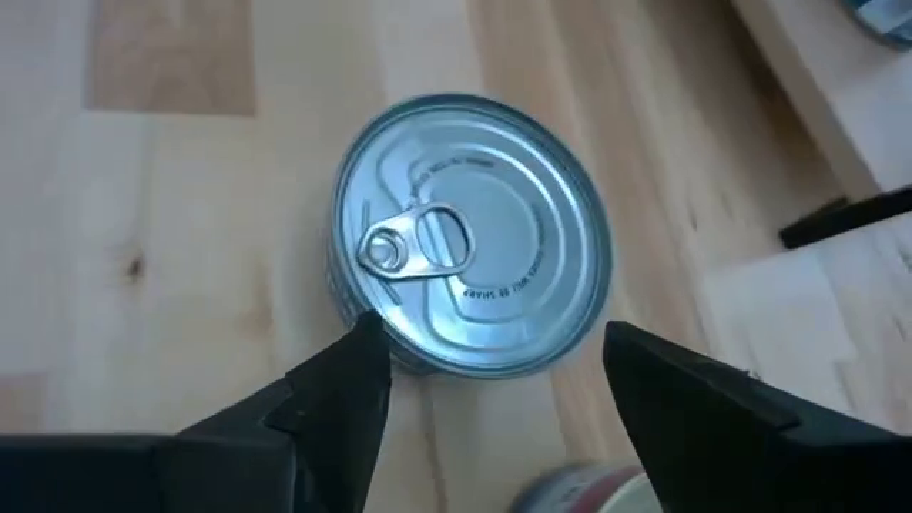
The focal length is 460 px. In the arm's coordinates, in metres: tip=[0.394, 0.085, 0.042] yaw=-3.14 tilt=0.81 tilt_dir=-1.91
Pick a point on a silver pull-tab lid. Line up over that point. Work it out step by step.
Silver pull-tab lid: at (469, 257)
Where the gripper would land: (490, 346)
Offset right in the image ≈ -0.007 m
Offset up in the image ≈ 0.022 m
Image right, in the arm's axes = (cos(yaw), sin(yaw)) = (cos(-3.14), sin(-3.14)) = (-1.000, -0.002)
Image up, in the arm's axes = (-sin(yaw), cos(yaw)) = (0.002, -1.000)
Move = offset right × image right + offset up × image up = -0.007 × (-1.000, -0.002) + 0.022 × (0.002, -1.000) = (0.007, -0.022) m
Goal = tip + move = (0.394, 0.085) + (0.007, -0.022) = (0.401, 0.063) m
Distance to move = √(0.007² + (-0.022)²) = 0.023 m
Already lined up (within 0.02 m)? 0.023 ≥ 0.02, so no
